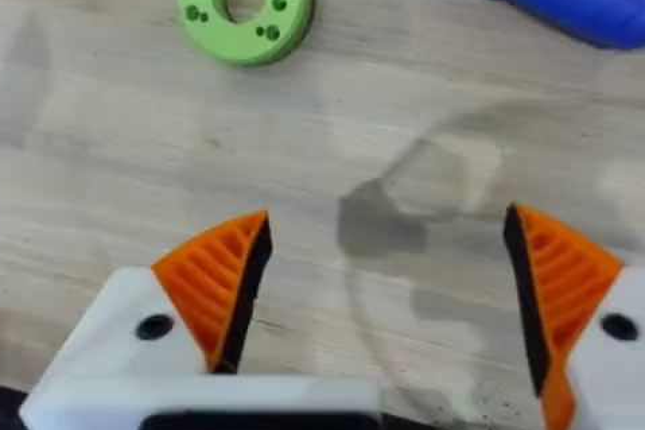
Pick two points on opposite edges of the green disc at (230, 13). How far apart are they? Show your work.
Real span ≈ 8.8 cm
Edges: (179, 13), (310, 13)
Span in the image = 310 − 179 = 131 px
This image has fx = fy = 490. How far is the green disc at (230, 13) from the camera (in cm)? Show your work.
Depth = focal length × real span ÷ span in the image = 490 × 8.8 ÷ 131 = 32.9 cm
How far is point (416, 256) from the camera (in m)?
0.34
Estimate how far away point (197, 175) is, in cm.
36.3
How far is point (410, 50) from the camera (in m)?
0.33
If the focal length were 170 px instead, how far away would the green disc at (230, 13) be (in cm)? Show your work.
Depth = focal length × real span ÷ span in the image = 170 × 8.8 ÷ 131 = 11.4 cm
